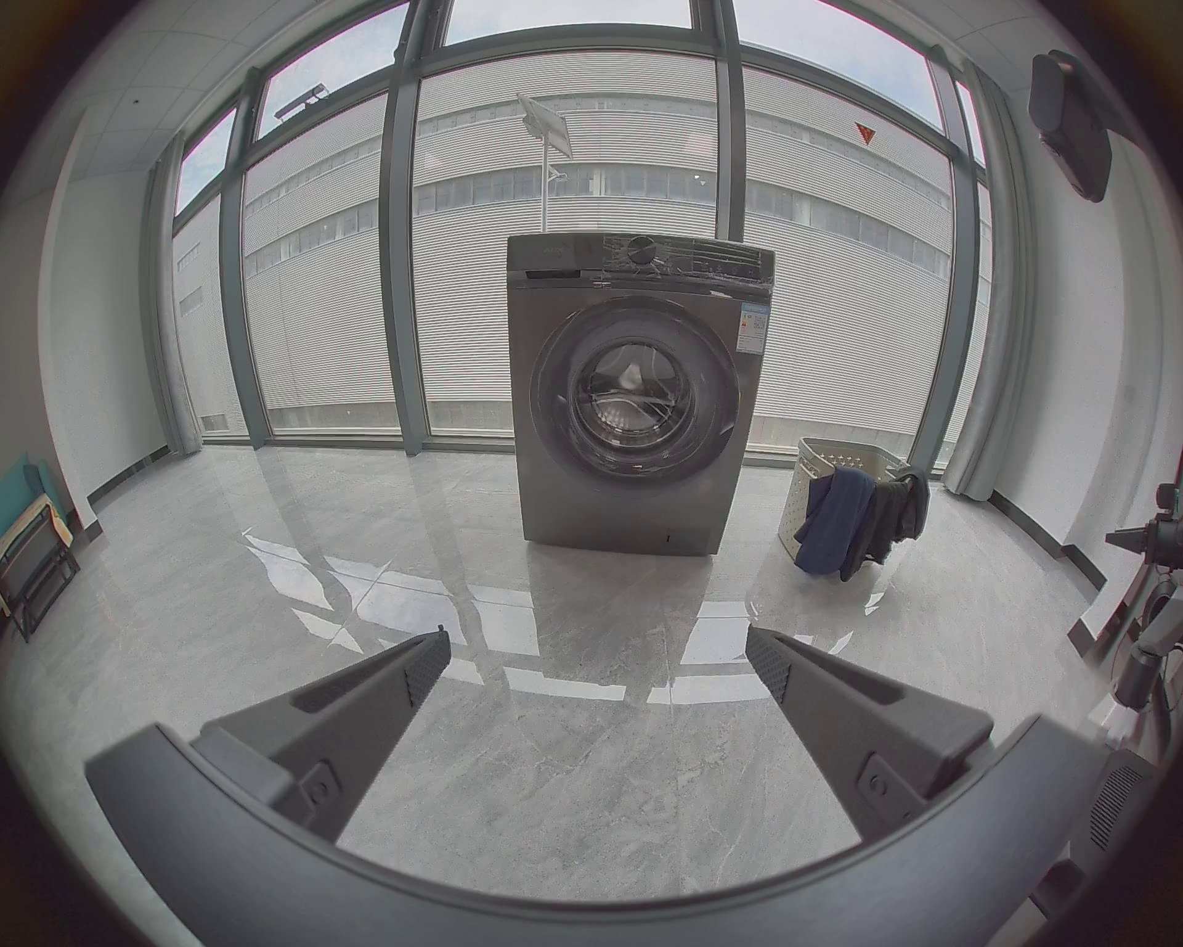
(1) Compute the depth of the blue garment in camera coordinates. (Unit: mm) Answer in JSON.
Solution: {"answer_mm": 698}
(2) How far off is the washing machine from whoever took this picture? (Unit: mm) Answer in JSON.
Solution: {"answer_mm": 667}
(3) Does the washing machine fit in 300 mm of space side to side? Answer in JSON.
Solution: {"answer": false}
